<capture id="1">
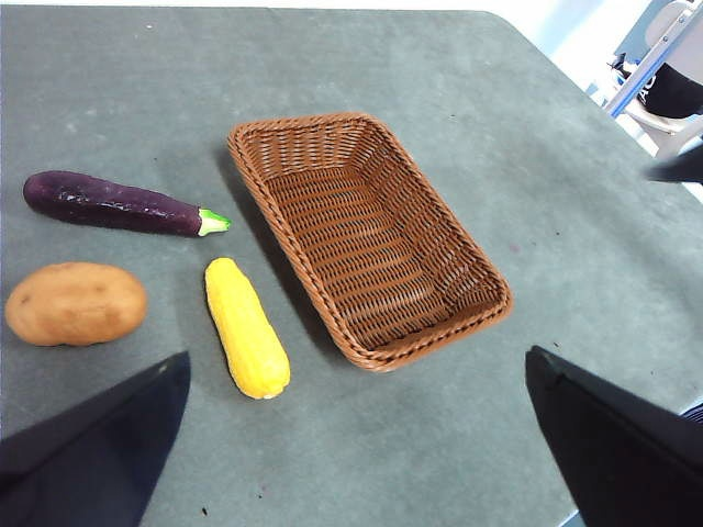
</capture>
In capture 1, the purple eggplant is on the left.
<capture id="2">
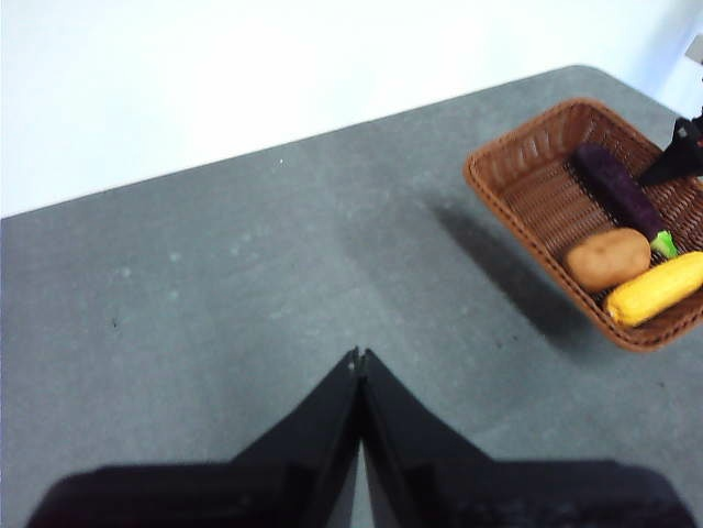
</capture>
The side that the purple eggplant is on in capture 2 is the right.
